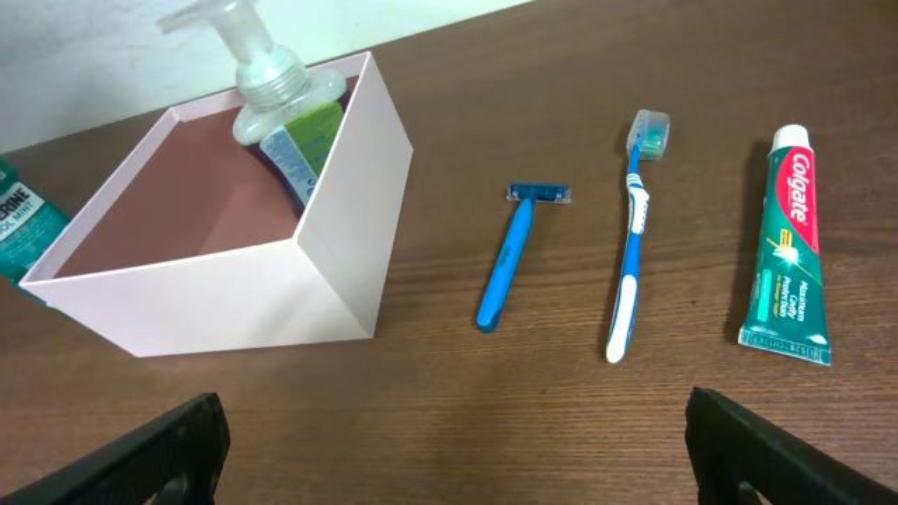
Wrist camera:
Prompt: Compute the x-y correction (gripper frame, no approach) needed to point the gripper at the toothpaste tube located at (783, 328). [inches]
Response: 6.0 in right / 1.8 in down.

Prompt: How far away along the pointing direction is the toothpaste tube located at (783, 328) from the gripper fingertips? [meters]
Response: Roughly 0.099 m.

